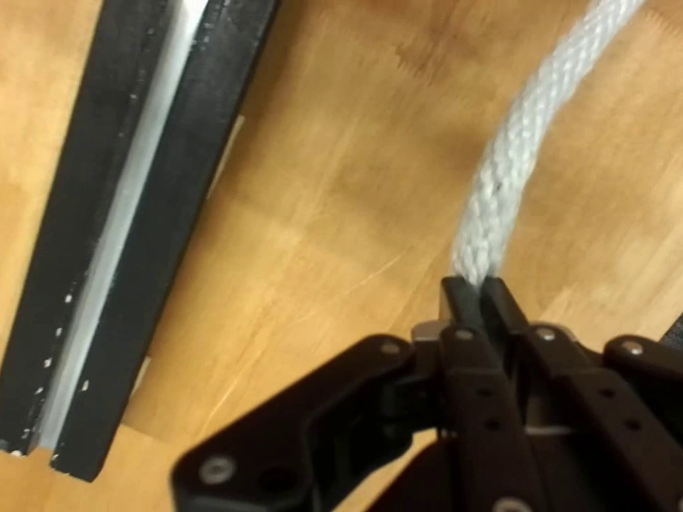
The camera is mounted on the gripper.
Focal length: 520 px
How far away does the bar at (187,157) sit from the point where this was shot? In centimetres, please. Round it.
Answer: The depth is 25 centimetres.
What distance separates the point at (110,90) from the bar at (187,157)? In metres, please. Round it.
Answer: Around 0.04 metres, point to point.
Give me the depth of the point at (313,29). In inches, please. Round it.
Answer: The depth is 11 inches.
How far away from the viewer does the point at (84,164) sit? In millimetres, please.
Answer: Roughly 258 millimetres from the viewpoint.
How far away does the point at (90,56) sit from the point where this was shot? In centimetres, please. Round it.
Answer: It's roughly 24 centimetres from the lens.
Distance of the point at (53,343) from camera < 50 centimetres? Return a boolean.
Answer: true
